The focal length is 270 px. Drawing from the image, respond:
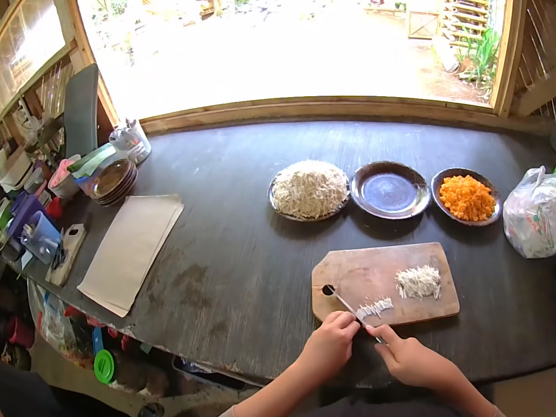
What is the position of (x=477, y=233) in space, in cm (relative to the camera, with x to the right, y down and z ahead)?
(43.2, 5.4, 47.1)

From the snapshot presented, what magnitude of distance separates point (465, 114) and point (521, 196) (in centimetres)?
46.6

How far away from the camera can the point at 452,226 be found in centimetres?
50.3

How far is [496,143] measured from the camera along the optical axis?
655mm

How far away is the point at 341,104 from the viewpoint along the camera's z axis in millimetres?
853

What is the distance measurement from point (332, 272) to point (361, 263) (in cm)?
5.9

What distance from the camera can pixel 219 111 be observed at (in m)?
0.982

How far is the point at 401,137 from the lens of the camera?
742 millimetres

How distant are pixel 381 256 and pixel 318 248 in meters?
0.131

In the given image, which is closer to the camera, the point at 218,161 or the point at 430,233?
the point at 430,233

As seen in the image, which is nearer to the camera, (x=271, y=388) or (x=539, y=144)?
(x=271, y=388)

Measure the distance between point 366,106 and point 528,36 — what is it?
722mm

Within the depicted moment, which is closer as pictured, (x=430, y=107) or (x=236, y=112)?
(x=430, y=107)

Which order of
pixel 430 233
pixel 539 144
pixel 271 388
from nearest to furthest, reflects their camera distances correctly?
pixel 271 388, pixel 430 233, pixel 539 144

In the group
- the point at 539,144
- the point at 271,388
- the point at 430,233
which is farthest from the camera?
the point at 539,144

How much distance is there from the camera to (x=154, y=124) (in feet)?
3.563

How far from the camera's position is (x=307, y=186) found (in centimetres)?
57.7

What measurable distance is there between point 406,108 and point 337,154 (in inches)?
12.17

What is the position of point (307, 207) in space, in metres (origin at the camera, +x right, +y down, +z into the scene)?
(0.063, -0.001, 0.574)

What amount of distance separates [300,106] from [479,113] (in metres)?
0.643

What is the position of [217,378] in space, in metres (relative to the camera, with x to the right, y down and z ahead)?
(-0.283, 0.713, 0.961)

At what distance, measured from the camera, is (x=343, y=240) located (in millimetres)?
548

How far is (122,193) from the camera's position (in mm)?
808
